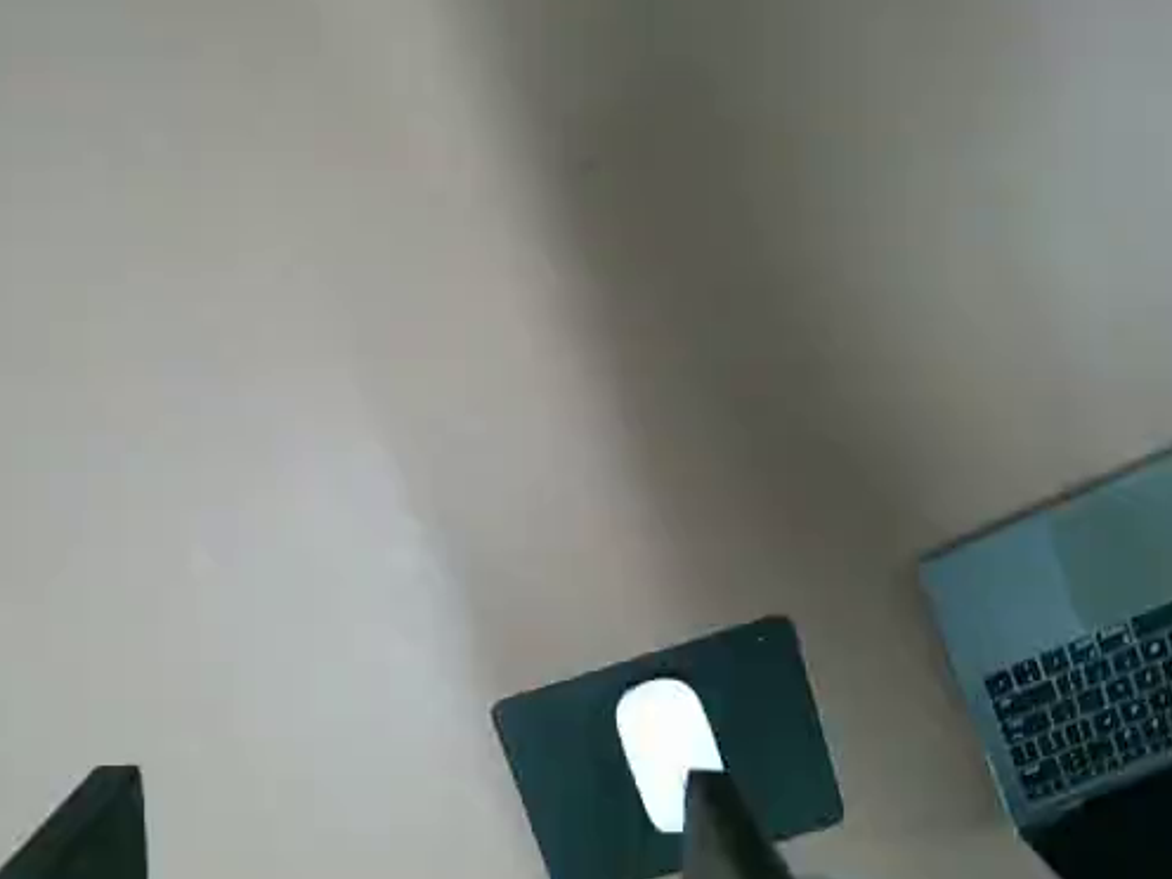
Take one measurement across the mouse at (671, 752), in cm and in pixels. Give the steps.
True size ≈ 6.0 cm
Endpoints: (631, 768), (715, 736)
Apparent size = √((715 - 631)² + (768 - 736)²) = 90 px
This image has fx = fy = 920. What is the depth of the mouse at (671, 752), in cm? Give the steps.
Distance from the camera = focal length × true size / apparent size = 920 × 6.0 / 90 = 61.3 cm
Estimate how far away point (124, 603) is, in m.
0.60
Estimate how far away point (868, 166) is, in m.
0.54
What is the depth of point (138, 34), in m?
0.53
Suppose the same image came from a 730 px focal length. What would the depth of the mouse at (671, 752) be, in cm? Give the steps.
Distance from the camera = focal length × true size / apparent size = 730 × 6.0 / 90 = 48.7 cm
